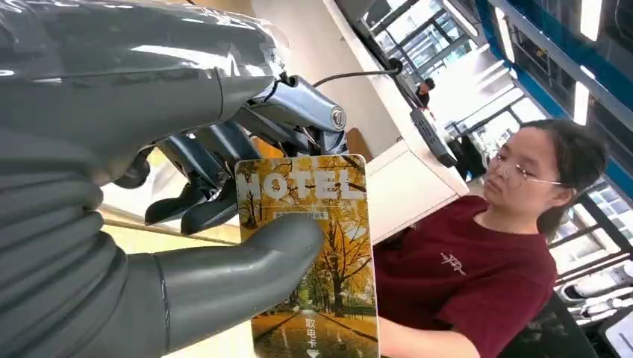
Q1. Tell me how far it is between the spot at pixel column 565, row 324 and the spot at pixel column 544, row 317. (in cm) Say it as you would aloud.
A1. four centimetres

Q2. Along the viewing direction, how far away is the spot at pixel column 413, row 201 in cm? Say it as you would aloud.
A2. forty-nine centimetres

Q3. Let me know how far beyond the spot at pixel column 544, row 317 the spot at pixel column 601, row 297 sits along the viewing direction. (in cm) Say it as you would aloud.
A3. sixty-seven centimetres

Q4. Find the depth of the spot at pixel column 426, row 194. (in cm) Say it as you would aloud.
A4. forty-eight centimetres

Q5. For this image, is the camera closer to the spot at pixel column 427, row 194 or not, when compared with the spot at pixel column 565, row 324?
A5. yes

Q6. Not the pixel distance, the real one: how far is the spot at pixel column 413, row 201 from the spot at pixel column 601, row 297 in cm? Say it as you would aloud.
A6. one hundred sixty-one centimetres

